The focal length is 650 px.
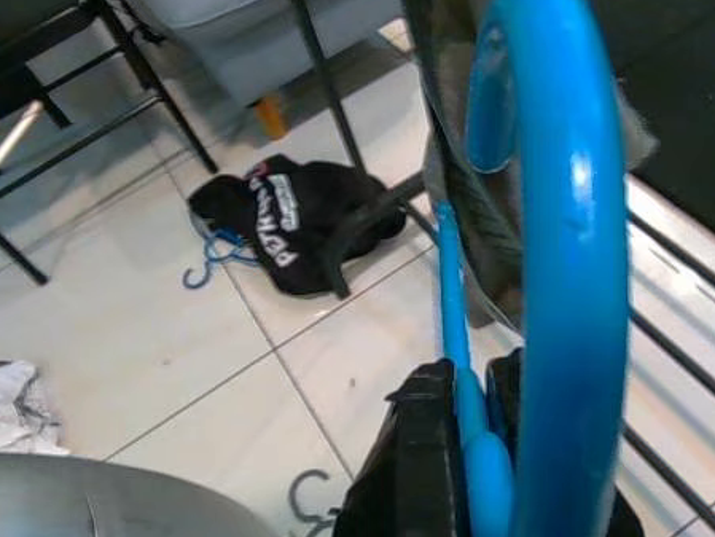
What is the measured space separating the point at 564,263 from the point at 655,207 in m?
0.989

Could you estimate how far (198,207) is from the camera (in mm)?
1227

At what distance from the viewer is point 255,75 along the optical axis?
112.7cm

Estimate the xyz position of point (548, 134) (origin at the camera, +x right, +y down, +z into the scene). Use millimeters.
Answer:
(15, -11, 51)

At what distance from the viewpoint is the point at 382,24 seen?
3.840 ft

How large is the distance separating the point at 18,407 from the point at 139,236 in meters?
0.367

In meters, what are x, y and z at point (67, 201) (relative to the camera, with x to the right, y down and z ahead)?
(-0.596, -0.135, 1.379)

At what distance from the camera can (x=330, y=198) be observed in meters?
1.088

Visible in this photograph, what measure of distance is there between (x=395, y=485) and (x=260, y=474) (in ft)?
2.899

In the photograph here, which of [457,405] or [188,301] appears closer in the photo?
[457,405]

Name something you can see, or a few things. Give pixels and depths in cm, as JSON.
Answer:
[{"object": "hook", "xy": [551, 250], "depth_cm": 4.9}]

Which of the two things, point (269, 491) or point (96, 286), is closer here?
point (269, 491)

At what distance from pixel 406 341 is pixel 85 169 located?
0.870m

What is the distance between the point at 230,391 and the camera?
3.247 feet

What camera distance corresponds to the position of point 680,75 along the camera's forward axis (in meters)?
1.051

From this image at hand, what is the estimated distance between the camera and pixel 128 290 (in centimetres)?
117.7

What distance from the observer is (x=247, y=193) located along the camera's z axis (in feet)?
3.886
